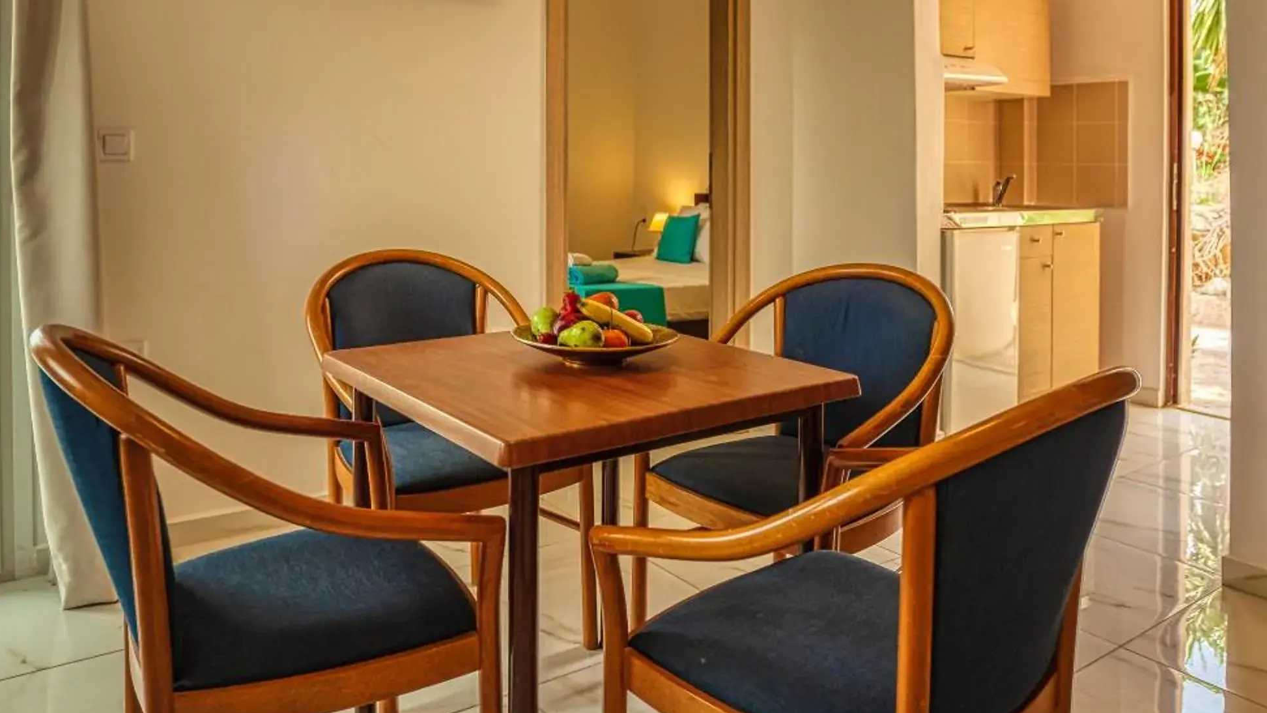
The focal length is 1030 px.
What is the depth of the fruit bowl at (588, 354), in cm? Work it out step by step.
Endpoints: (520, 344), (680, 334)
Actual size: about 28.7 cm
Size in pixels = sqrt((680 - 520)^2 + (344 - 334)^2) = 160 px
Depth = focal length * actual size / size in pixels = 1030 * 28.7 / 160 = 184.8 cm
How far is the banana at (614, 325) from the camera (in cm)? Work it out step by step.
Endpoints: (579, 308), (653, 341)
Actual size: about 15.1 cm
Size in pixels = sqrt((653 - 579)^2 + (341 - 308)^2) = 81 px
Depth = focal length * actual size / size in pixels = 1030 * 15.1 / 81 = 192.0 cm
